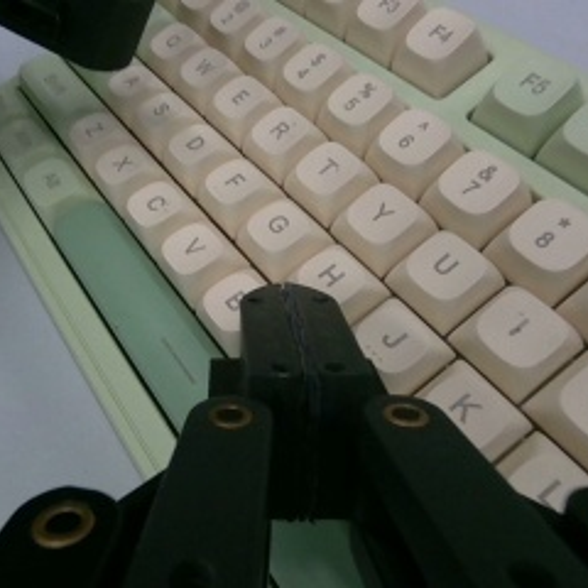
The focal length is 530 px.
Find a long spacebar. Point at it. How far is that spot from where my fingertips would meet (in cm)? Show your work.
Where the fingertips would meet: at (278, 334), depth: about 11.2 cm
Long spacebar: at (167, 344), depth: about 12.0 cm
Forward = object depth - fingertip depth = 12.0 - 11.2 = 0.8 cm
Right of the fingertips: about -2.4 cm
Down from the fingertips: about 0.3 cm
Distance = sqrt(forward^2 + right^2 + down^2) = sqrt(0.8^2 + (-2.4)^2 + 0.3^2) = 2.5 cm
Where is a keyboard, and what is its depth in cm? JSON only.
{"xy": [346, 148], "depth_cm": 13.7}
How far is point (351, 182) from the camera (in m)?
0.128
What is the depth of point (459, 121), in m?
0.132
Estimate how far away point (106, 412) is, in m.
0.122
